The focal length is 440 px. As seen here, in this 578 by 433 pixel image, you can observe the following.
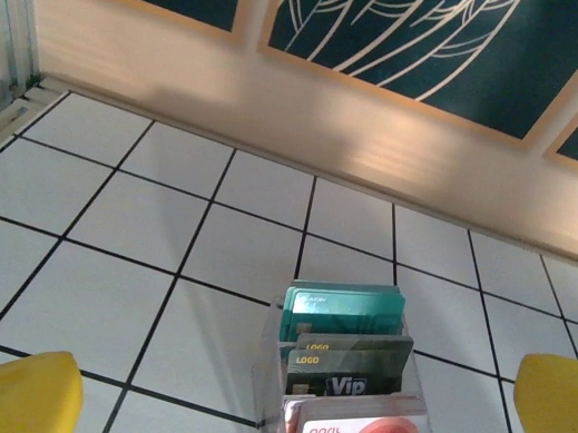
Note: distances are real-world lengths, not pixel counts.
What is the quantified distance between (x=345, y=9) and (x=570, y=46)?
225 millimetres

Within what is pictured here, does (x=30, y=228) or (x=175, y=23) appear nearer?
(x=30, y=228)

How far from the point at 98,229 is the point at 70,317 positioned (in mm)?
88

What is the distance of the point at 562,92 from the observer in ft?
1.504

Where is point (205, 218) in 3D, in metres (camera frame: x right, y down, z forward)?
(-0.081, 0.002, 0.426)

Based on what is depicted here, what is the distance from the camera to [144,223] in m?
0.399

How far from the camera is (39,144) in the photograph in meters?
0.431

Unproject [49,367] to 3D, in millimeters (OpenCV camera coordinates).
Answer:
(-46, 29, 84)

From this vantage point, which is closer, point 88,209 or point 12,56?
point 88,209

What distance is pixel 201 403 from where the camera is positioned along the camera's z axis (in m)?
0.302

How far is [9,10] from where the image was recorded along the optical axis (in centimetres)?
46.7

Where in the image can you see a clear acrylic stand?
(272, 390)

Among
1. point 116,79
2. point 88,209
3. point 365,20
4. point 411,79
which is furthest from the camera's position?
point 116,79

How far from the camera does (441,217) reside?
0.563 metres

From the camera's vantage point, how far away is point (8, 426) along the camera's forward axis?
0.073 m

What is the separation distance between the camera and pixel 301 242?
442 mm

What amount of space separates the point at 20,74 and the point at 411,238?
1.615 ft

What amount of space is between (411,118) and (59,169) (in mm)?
374
